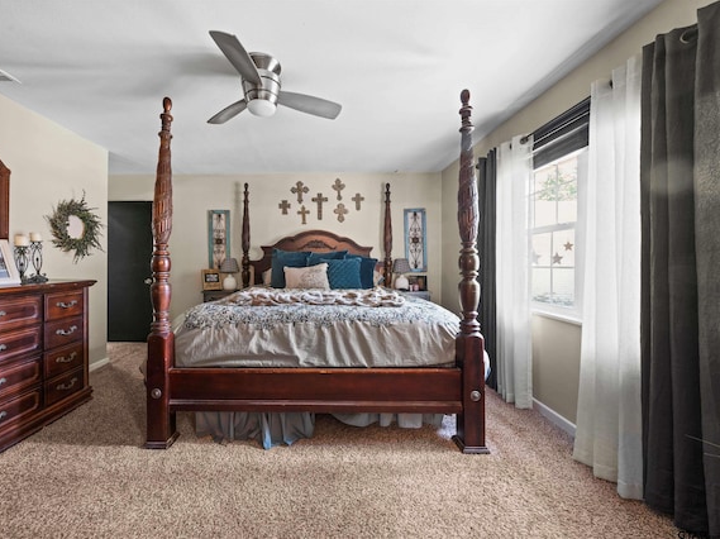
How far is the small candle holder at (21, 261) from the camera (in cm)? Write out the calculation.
Edges: (20, 245), (22, 283)
Actual span ≈ 28.7 cm
Apparent span = sqrt((22 - 20)^2 + (283 - 245)^2) = 38 px
Focal length ≈ 340 px
Distance = focal length * actual span / apparent span = 340 * 28.7 / 38 = 256.8 cm
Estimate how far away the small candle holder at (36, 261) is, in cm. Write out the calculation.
Edges: (31, 238), (39, 283)
Actual span ≈ 36.4 cm
Apparent span = sqrt((39 - 31)^2 + (283 - 238)^2) = 46 px
Distance = focal length * actual span / apparent span = 340 * 36.4 / 46 = 269.0 cm
